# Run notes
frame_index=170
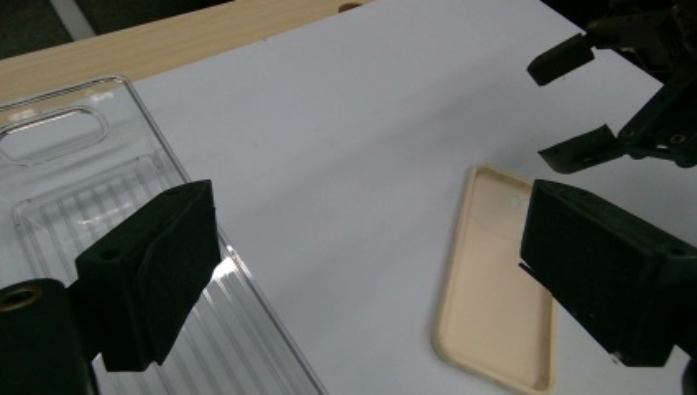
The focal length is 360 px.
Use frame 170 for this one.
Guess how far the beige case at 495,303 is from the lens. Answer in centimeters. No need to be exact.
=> 26 cm
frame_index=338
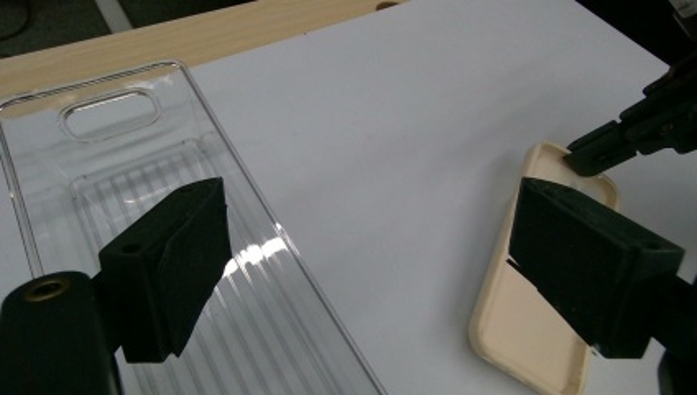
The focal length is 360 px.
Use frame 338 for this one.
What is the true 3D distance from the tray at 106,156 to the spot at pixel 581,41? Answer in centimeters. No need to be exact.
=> 53 cm
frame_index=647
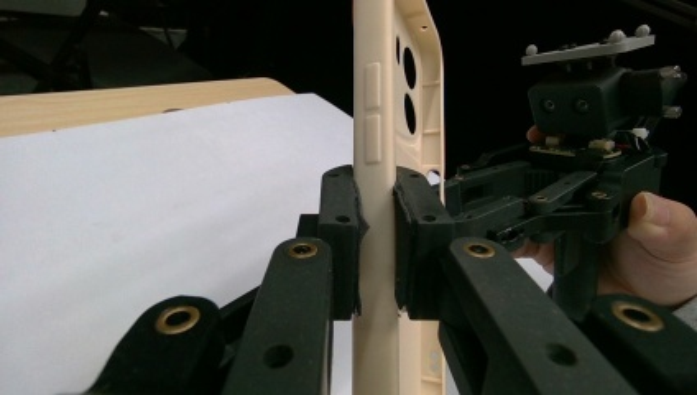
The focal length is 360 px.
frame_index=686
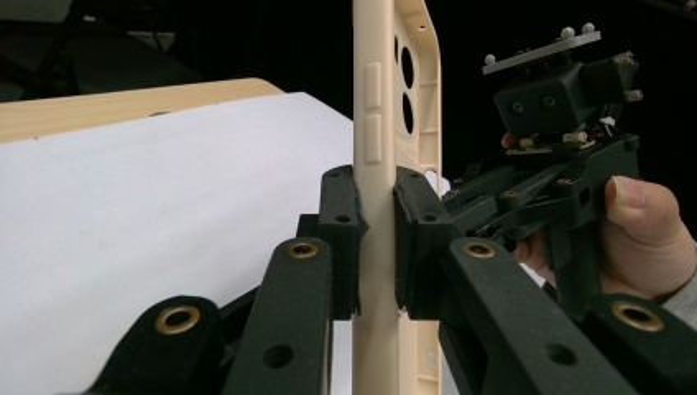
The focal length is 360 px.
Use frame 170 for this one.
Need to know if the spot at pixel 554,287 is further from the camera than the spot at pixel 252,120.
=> no
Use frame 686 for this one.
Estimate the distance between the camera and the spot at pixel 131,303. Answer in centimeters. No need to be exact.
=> 23 cm
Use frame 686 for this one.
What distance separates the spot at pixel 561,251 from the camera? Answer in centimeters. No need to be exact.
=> 18 cm
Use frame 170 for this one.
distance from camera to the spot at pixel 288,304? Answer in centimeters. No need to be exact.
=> 23 cm
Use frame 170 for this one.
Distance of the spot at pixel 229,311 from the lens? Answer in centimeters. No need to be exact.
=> 22 cm
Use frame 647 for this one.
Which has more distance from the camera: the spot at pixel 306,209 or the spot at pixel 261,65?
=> the spot at pixel 261,65
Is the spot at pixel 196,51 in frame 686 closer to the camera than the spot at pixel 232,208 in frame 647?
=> no
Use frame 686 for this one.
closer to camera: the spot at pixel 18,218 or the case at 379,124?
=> the case at 379,124
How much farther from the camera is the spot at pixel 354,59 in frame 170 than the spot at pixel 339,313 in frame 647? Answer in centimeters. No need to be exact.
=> 28 cm
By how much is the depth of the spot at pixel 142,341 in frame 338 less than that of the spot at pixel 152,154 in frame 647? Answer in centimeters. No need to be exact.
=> 28 cm
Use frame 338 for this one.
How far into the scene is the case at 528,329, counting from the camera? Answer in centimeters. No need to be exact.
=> 24 cm
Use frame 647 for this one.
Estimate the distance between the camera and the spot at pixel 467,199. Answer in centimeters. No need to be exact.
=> 21 cm
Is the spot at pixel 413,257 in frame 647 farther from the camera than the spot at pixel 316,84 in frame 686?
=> no
